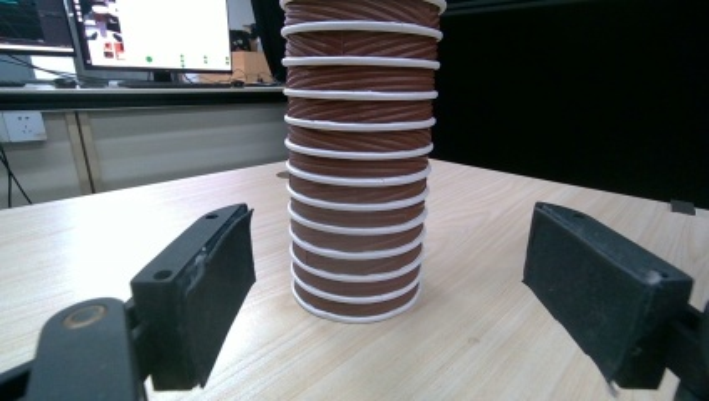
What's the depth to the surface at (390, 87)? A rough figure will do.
176 mm from the camera.
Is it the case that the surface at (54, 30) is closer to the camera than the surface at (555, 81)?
No
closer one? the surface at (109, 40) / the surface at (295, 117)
It looks like the surface at (295, 117) is nearer.
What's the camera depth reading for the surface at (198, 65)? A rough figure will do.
Roughly 1636 mm.
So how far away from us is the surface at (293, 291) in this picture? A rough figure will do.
Estimated at 239 mm.
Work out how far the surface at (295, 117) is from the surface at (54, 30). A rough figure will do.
Straight line: 1664 mm.
